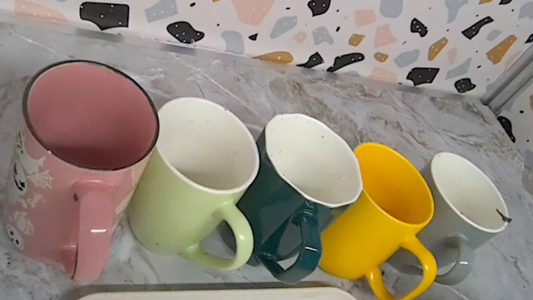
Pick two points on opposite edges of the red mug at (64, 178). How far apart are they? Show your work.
Actual size ≈ 13.5 cm
Endpoints: (32, 257), (111, 67)
Size in pixels = √((111 − 32)² + (257 − 67)²) = 206 px
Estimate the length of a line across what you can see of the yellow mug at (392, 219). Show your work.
Actual size ≈ 10.4 cm
Endpoints: (369, 281), (413, 166)
Size in pixels = √((413 − 369)² + (281 − 166)²) = 123 px
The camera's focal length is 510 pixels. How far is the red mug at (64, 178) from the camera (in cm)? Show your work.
Depth = focal length × actual size / size in pixels = 510 × 13.5 / 206 = 33.4 cm
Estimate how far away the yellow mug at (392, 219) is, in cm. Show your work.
Depth = focal length × actual size / size in pixels = 510 × 10.4 / 123 = 43.1 cm
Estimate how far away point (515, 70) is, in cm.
82.8
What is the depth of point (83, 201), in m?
0.286
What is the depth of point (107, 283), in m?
0.380
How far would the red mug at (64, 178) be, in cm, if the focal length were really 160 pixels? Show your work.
Depth = focal length × actual size / size in pixels = 160 × 13.5 / 206 = 10.5 cm
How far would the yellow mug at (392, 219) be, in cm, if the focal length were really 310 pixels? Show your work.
Depth = focal length × actual size / size in pixels = 310 × 10.4 / 123 = 26.2 cm
